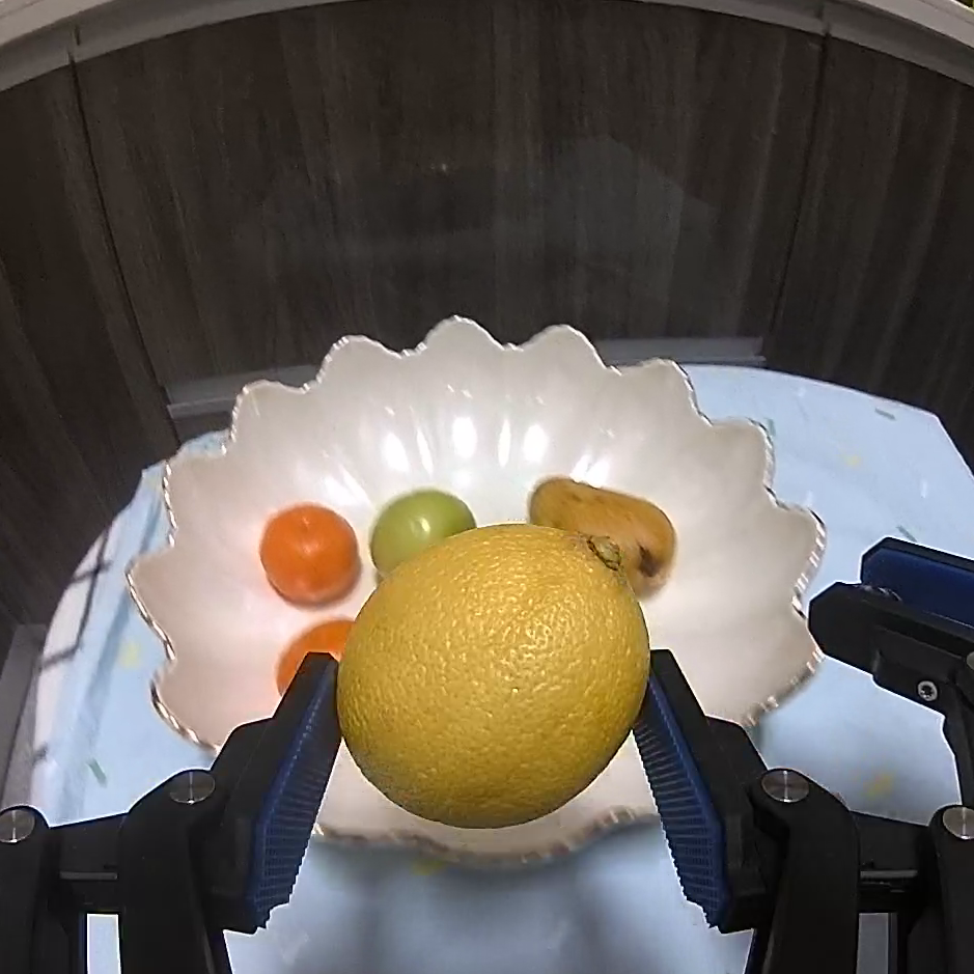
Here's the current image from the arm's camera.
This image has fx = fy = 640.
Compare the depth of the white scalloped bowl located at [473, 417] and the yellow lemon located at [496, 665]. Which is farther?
The white scalloped bowl.
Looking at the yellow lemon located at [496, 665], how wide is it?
5.1 cm.
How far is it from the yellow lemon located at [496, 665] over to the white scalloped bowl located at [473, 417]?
26.8 cm.
